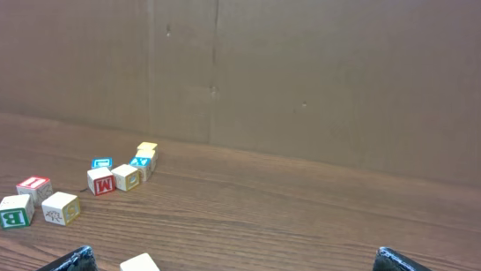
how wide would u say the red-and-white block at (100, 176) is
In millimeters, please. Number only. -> 38
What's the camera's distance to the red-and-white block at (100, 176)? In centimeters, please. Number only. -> 42.9
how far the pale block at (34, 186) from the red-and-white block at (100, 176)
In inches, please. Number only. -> 3.3
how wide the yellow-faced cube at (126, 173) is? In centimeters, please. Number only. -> 3.7
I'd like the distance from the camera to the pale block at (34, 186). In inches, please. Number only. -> 15.4
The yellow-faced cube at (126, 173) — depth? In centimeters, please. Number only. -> 44.4
